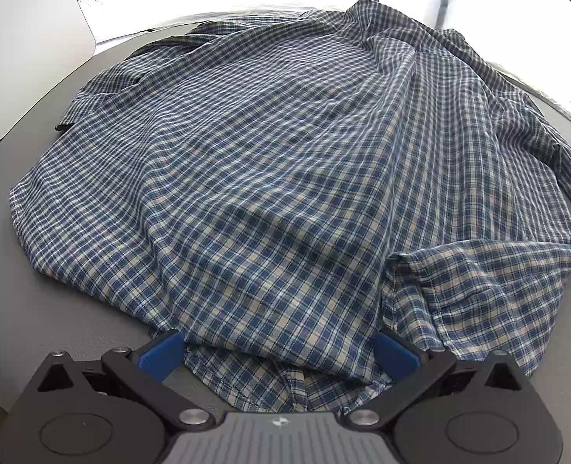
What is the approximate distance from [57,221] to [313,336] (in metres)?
0.213

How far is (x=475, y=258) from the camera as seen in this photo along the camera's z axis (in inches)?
6.44

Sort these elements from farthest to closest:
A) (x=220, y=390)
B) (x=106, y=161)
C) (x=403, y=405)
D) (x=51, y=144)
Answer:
(x=51, y=144) > (x=106, y=161) > (x=220, y=390) > (x=403, y=405)

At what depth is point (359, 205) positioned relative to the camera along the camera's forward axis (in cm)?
16.2

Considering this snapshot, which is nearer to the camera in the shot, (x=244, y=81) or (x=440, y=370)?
(x=440, y=370)

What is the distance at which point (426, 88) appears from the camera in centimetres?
28.2

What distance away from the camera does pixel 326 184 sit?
17.9 cm

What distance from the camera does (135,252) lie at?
6.61 inches

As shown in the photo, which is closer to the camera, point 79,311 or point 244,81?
point 79,311

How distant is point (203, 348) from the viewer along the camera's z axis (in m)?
0.138

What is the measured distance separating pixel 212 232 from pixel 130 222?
0.070 metres

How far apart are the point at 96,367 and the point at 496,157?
0.320 metres

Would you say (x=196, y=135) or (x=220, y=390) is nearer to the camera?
(x=220, y=390)

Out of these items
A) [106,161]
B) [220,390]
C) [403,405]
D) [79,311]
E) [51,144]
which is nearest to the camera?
[403,405]

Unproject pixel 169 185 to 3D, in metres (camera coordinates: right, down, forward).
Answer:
(-0.084, -0.036, 0.197)

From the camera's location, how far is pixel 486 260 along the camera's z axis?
16.5 centimetres

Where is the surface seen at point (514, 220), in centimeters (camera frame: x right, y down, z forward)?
(19.6, -1.6, 19.0)

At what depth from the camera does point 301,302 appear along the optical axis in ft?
0.465

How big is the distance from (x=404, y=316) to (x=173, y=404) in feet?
0.418

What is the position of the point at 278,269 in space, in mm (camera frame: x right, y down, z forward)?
(-4, 20, 153)

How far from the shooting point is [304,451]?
44 millimetres

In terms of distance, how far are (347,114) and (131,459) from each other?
0.265 metres
